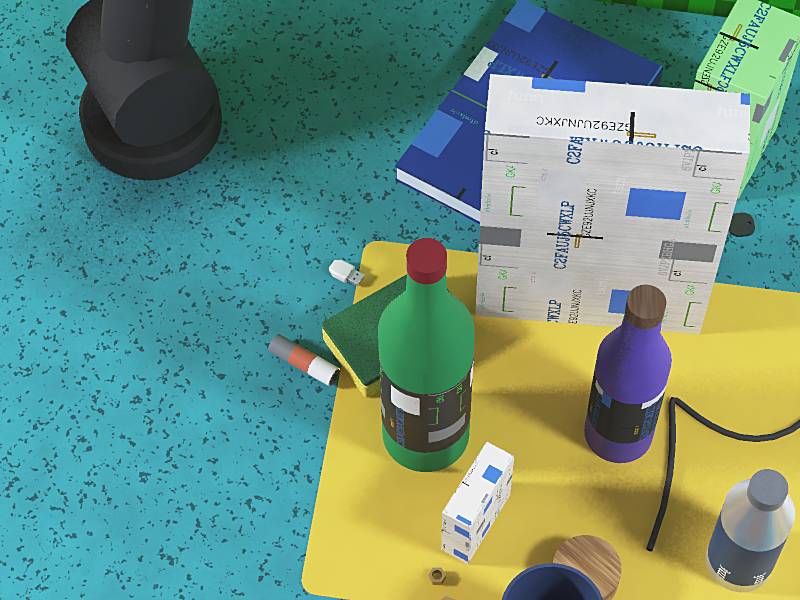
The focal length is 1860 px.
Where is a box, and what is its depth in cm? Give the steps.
Pixel: (605, 198)
Edge pixels: (481, 195), (732, 214)
Apparent span = √((732 − 481)² + (214 − 195)²) = 252 px
True span ≈ 20.2 cm
Distance from the camera = focal length × true span ÷ apparent span = 1860 × 20.2 ÷ 252 = 149.1 cm
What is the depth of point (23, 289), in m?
1.696
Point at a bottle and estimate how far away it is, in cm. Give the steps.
Pixel: (629, 380)
Edge pixels: (595, 365), (666, 382)
Apparent span = √((666 − 595)² + (382 − 365)²) = 73 px
True span ≈ 5.8 cm
Distance from the camera = focal length × true span ÷ apparent span = 1860 × 5.8 ÷ 73 = 147.8 cm
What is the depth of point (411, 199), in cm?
174.0
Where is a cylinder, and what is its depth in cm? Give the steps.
Pixel: (592, 562)
Edge pixels: (565, 541), (619, 580)
Apparent span = √((619 − 565)² + (580 − 541)²) = 67 px
True span ≈ 5.5 cm
Distance from the camera = focal length × true span ÷ apparent span = 1860 × 5.5 ÷ 67 = 152.7 cm
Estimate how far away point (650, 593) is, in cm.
154.6
